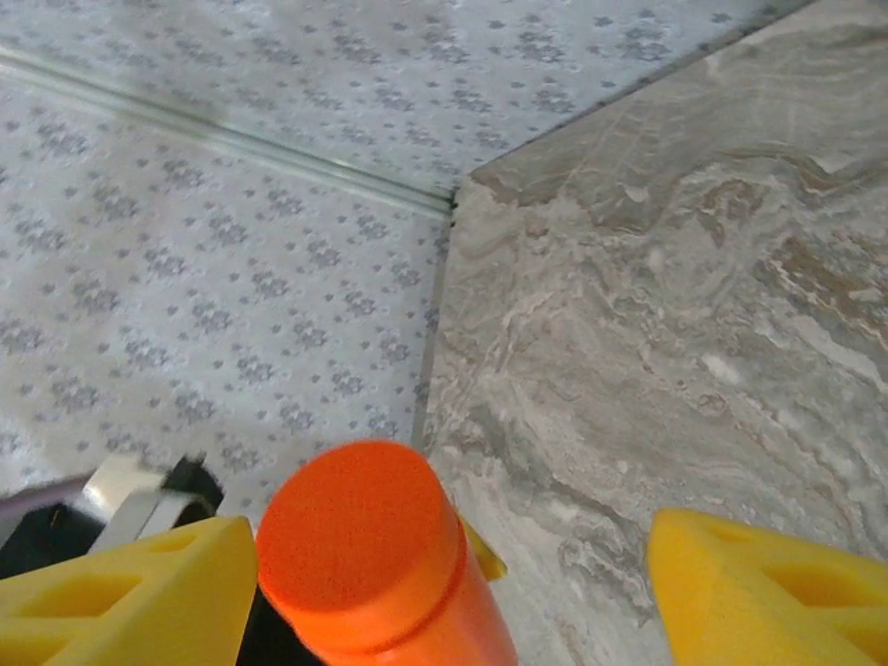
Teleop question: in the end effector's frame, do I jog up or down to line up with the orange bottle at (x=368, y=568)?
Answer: Go down.
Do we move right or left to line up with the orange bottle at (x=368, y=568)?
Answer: Easy: left.
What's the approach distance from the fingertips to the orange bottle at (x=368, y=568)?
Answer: Approximately 21 mm.
